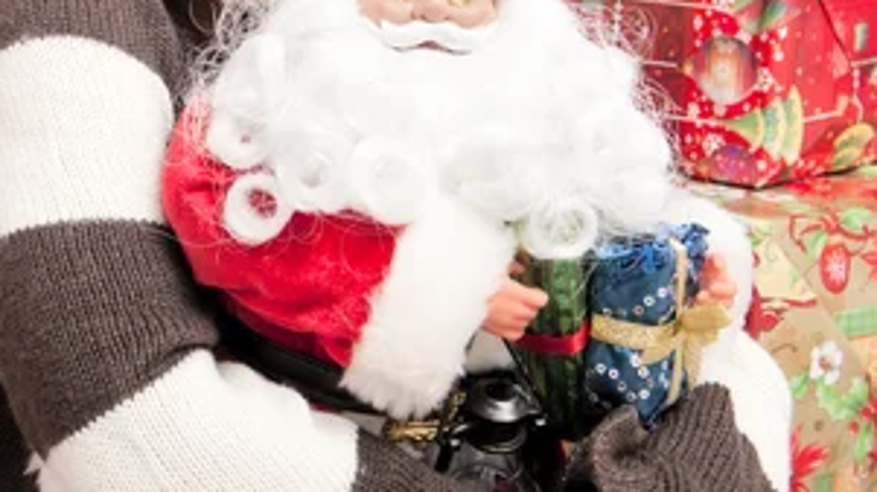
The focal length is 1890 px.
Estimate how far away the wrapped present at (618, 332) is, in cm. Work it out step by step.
Edges: (511, 355), (726, 308)
Real size ~ 9.2 cm
Size in pixels = sqrt((726 - 511)**2 + (355 - 308)**2) = 220 px
Distance from the camera = focal length * real size / size in pixels = 1890 * 9.2 / 220 = 79.0 cm
